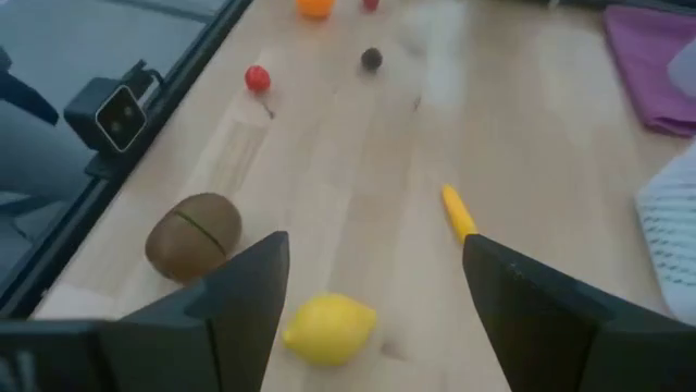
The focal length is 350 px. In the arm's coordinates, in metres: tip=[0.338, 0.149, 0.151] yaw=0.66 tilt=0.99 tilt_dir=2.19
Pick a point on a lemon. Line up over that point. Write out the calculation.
Lemon: at (330, 327)
Spot straight below the gripper: (349, 346)
Gap right in the image ≈ -0.012 m
Gap up in the image ≈ 0.011 m
Image right, in the arm's axes = (cos(yaw), sin(yaw)) = (cos(0.66), sin(0.66)) = (0.790, 0.613)
Image up, in the arm's axes = (-sin(yaw), cos(yaw)) = (-0.613, 0.790)
Move = gap right × image right + gap up × image up = -0.012 × (0.790, 0.613) + 0.011 × (-0.613, 0.790) = (-0.016, 0.001) m
Goal = tip + move = (0.338, 0.149) + (-0.016, 0.001) = (0.322, 0.150) m
Distance to move = √((-0.016)² + 0.001²) = 0.016 m
Lined up before the move (within 0.02 m)? 0.016 < 0.02, so yes
